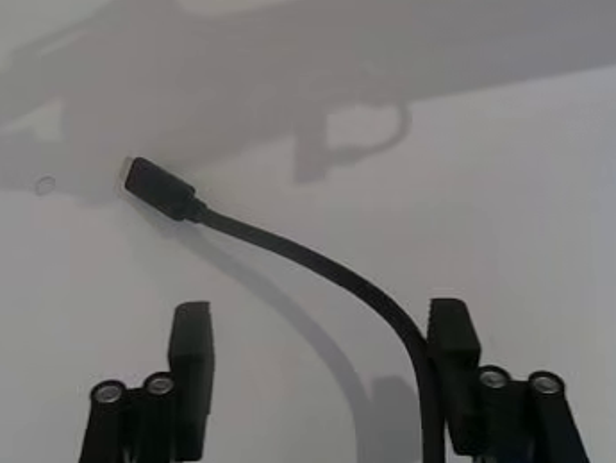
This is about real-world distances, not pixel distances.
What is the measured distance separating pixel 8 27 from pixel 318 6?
15.8cm

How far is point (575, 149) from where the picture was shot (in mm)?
259

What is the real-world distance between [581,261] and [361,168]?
8.6 centimetres

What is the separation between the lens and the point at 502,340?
22.7 centimetres

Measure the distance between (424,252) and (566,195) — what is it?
5.5 cm

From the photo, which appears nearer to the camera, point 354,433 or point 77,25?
point 354,433

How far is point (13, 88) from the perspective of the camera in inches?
12.87

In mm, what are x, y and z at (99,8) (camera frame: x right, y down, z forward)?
(-103, -110, 349)

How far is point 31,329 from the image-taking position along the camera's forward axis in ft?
0.844

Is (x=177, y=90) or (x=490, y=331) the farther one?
(x=177, y=90)

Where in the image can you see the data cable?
(299, 254)

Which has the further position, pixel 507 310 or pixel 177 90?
pixel 177 90

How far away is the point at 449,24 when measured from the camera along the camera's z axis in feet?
0.988

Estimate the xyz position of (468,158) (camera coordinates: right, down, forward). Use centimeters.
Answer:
(6.0, -2.7, 26.5)

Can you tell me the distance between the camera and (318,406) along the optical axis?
0.752 feet

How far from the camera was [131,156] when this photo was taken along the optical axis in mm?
296

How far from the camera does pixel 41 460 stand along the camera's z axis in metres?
0.228

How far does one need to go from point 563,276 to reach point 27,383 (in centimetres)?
18.8
